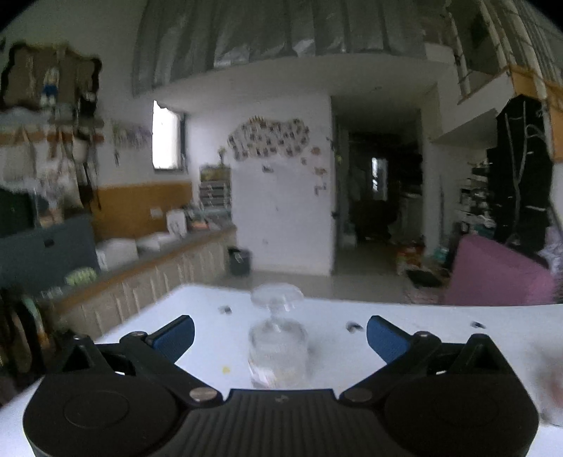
Query: How far does the camera sit from the cup located at x=278, y=346 in centimetres?
Result: 28 cm
Query: Can you tell how far the white desk located at x=422, y=316 is from the camera in centimetres?
Result: 46 cm
Query: In three-dimensional space, how far apart are the cup located at x=278, y=346 and the white desk located at x=422, y=316 in centimetres?
Result: 33 cm
Query: depth from camera for point x=111, y=270
Answer in centimetres.
Result: 138 cm
Query: Could you estimate how far point x=176, y=156 is from the camera in centimetres?
Result: 276 cm
